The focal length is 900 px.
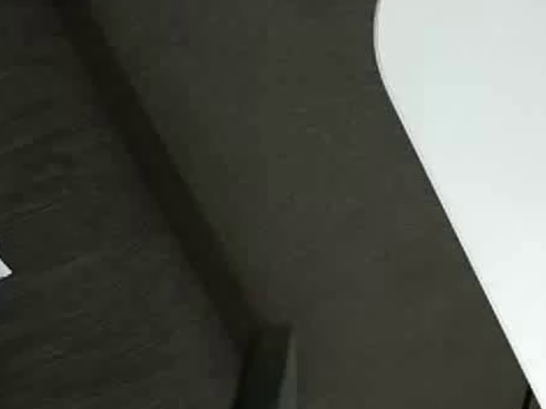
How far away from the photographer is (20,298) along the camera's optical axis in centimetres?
104.0

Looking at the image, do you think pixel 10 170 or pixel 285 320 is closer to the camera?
pixel 10 170

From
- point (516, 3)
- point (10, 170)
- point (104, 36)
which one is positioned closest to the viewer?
point (516, 3)

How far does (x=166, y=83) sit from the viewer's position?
1331mm

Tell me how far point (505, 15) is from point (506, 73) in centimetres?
3.5

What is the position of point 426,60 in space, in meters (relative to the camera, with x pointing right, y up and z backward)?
(0.097, 0.090, -0.560)

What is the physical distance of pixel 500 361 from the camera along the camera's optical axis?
4.452ft

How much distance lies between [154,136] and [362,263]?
0.360 m

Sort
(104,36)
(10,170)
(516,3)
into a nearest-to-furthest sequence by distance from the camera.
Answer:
(516,3), (10,170), (104,36)

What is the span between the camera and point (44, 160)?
1.015 m

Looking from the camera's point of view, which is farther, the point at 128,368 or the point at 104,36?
the point at 104,36

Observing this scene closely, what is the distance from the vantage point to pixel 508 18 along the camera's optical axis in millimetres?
546

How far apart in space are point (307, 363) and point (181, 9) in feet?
1.839

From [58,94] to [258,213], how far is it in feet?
1.353

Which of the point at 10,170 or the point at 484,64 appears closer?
the point at 484,64

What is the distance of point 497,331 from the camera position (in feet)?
4.428

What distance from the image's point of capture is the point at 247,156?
1339 mm

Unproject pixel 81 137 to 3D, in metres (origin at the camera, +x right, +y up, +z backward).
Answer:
(-0.210, 0.073, -1.032)

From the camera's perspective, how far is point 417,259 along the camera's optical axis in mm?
1341

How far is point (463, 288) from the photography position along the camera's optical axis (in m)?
1.341

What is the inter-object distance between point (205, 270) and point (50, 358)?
362 millimetres

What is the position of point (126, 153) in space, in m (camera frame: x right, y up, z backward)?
(-0.170, 0.059, -1.088)

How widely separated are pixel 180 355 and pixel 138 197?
0.190m
